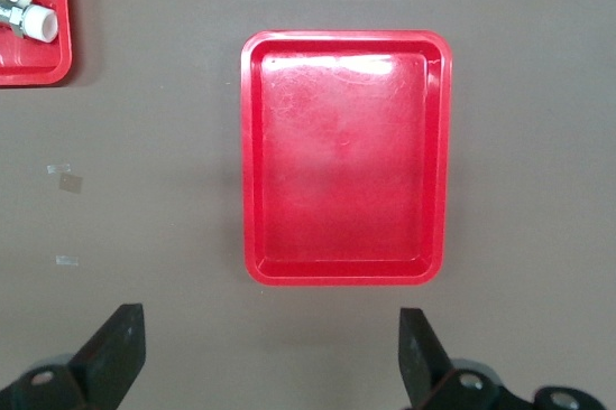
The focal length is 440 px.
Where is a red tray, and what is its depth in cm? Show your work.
Location: (345, 109)
Edges: (346, 31), (346, 283)
Span in the image = 283 - 31 = 252 px
True span ≈ 32.6 cm
Distance from the camera = focal length * true span / span in the image = 440 * 32.6 / 252 = 56.9 cm
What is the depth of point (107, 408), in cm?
12.2
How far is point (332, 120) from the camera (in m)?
0.576
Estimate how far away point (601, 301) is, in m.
0.614
